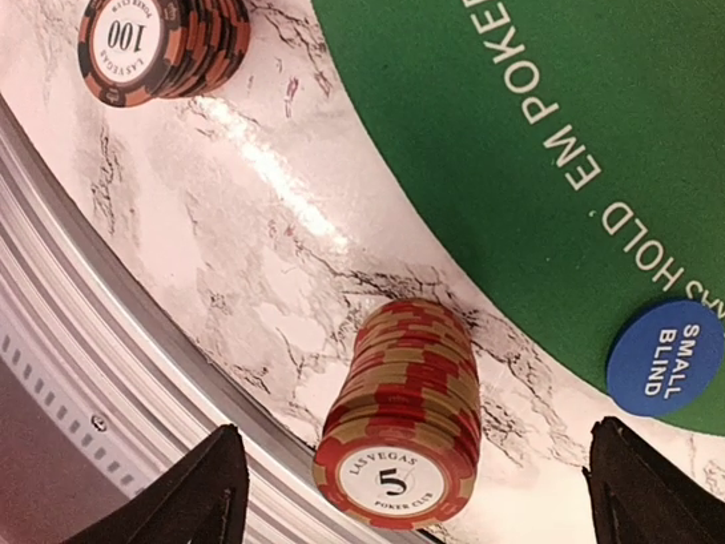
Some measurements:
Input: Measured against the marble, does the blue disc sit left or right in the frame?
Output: Right
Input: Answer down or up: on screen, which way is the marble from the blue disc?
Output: Up
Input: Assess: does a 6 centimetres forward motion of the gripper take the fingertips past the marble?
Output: No
